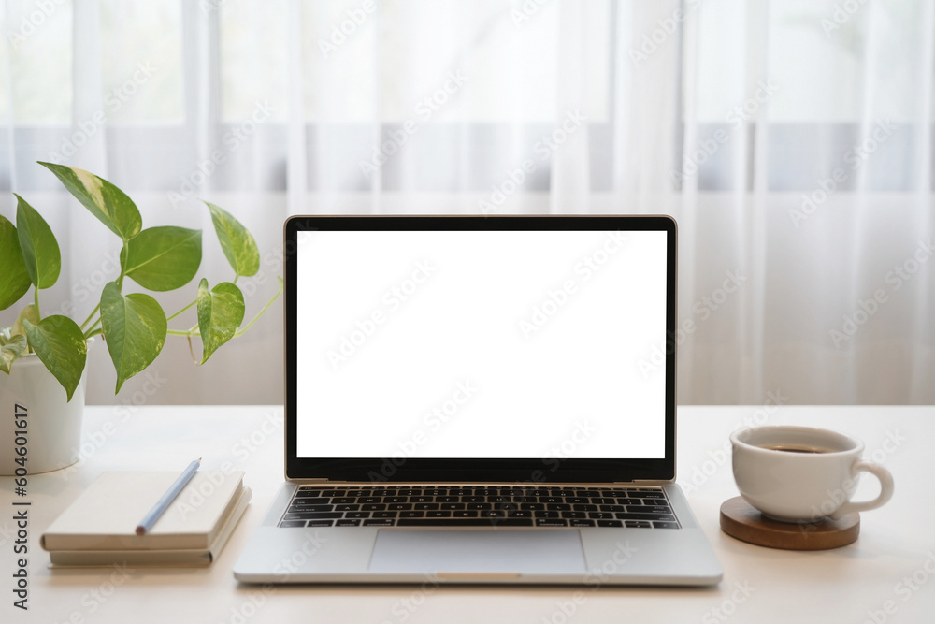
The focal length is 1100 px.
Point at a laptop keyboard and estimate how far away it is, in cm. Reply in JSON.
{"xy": [478, 508], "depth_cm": 78.4}
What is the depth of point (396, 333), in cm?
84.3
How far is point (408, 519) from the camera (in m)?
0.764
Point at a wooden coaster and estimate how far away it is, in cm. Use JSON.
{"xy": [785, 531], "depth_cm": 74.0}
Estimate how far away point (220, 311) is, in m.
0.868
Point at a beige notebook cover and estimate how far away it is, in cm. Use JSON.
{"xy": [158, 555], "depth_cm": 71.8}
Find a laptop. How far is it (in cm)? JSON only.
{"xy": [481, 406], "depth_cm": 83.5}
